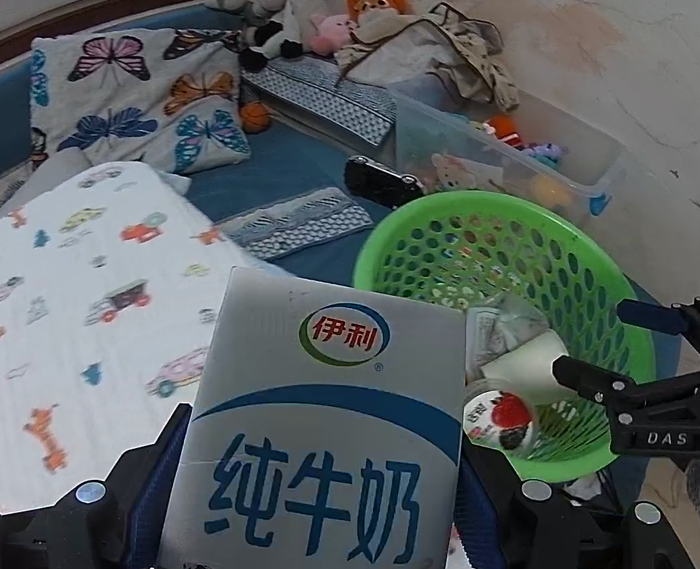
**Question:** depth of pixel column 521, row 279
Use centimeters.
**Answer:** ~43.0 cm

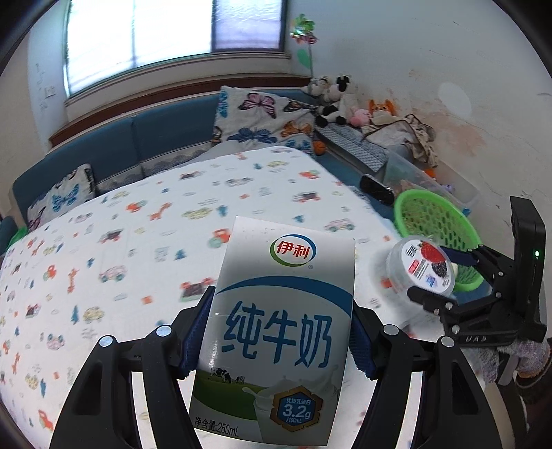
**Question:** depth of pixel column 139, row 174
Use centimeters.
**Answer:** ~100.2 cm

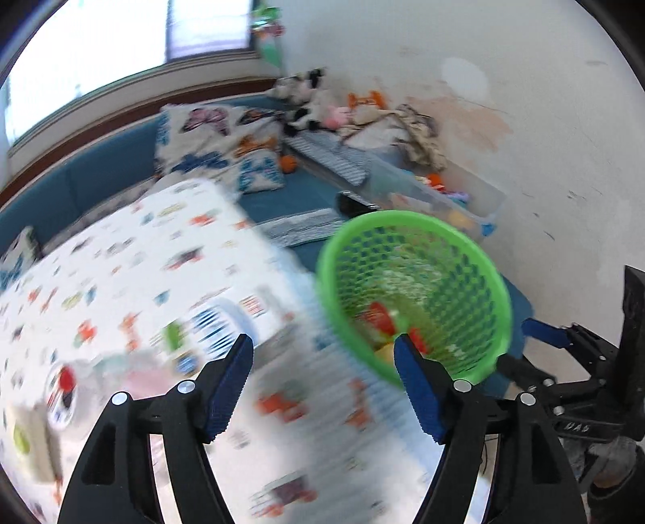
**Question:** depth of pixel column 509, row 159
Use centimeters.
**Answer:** ~56.9 cm

